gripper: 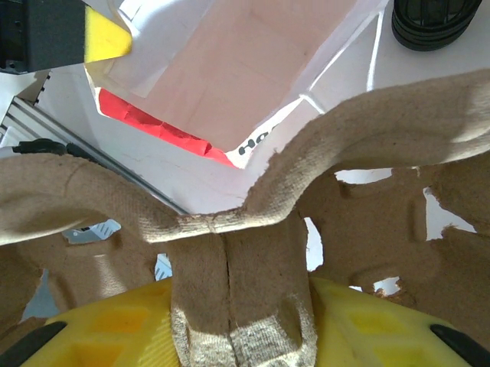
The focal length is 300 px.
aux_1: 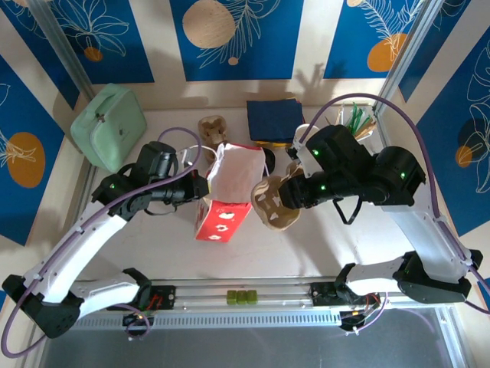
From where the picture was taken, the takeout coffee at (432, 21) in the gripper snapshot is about 35.3 cm away.
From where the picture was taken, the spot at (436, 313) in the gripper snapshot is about 9.1 cm away.
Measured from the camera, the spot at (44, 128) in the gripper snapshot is 63.3 cm away.
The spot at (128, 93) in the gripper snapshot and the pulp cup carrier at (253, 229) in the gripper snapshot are 19.4 cm apart.
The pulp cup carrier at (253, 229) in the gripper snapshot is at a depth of 6.9 cm.
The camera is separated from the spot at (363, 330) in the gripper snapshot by 6.6 cm.
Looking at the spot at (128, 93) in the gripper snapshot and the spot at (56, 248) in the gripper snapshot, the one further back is the spot at (128, 93) in the gripper snapshot.
